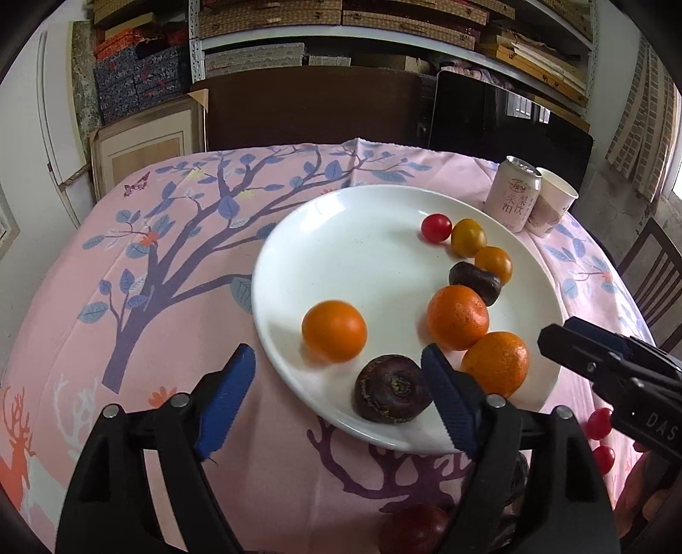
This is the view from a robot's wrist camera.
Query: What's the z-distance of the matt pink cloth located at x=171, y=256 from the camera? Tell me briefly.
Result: It's roughly 230 mm from the lens.
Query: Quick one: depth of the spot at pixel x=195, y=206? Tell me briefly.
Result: I'd say 287 mm.
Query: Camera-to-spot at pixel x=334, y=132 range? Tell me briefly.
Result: Roughly 890 mm.
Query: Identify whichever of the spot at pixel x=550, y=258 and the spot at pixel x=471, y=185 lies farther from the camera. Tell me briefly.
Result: The spot at pixel x=471, y=185, it's more distant.
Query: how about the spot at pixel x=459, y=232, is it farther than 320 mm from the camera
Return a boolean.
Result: false
